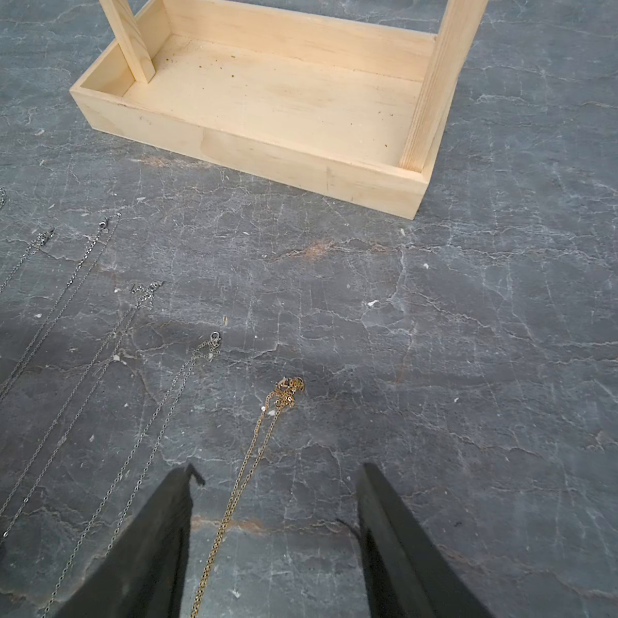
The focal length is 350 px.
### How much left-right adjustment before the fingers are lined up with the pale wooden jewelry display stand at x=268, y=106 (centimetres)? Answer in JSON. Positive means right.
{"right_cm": -0.7}

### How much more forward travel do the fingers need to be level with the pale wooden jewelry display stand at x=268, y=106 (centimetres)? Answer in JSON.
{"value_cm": 30.4}

